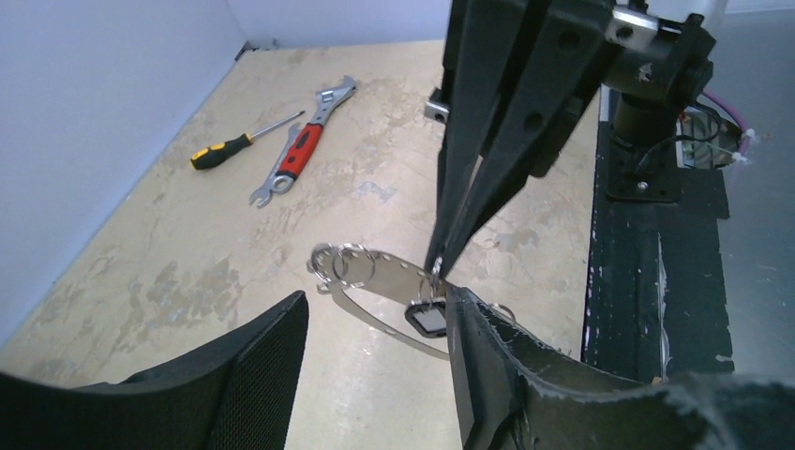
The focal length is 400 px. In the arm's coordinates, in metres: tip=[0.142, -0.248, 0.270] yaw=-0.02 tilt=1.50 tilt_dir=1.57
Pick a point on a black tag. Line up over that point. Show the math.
Black tag: at (429, 320)
Spot straight below the gripper: (467, 433)
Error right in the picture ≈ 0.006 m (measured in the arm's xy plane; from this camera angle, the point appears left of the landing spot)
Error up in the picture ≈ 0.018 m
Picture right, in the arm's axes = (cos(yaw), sin(yaw)) = (cos(-0.02), sin(-0.02)) = (1.000, -0.020)
Picture up, in the arm's axes = (-sin(yaw), cos(yaw)) = (0.020, 1.000)
Move = error right × picture right + error up × picture up = 0.006 × (1.000, -0.020) + 0.018 × (0.020, 1.000) = (0.006, 0.018) m
Goal = tip + move = (0.142, -0.248) + (0.006, 0.018) = (0.148, -0.230) m
Length of the move = √(0.006² + 0.018²) = 0.019 m
Lined up already (within 0.02 m)? 0.019 < 0.02, so yes
